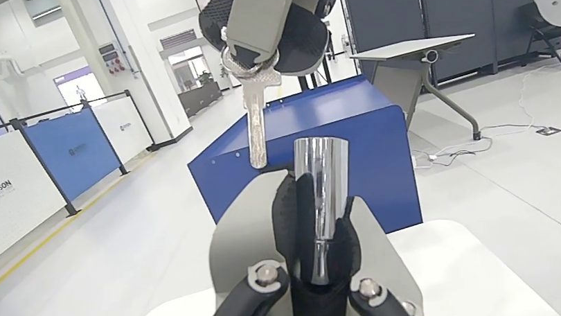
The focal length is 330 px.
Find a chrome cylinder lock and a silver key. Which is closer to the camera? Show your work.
Chrome cylinder lock: pixel (321, 181), depth ≈ 11.8 cm
Silver key: pixel (256, 125), depth ≈ 15.1 cm
Depths: 11.8 < 15.1
Answer: chrome cylinder lock
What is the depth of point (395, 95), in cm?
241.3
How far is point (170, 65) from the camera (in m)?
6.827
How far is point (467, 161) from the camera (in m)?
2.260
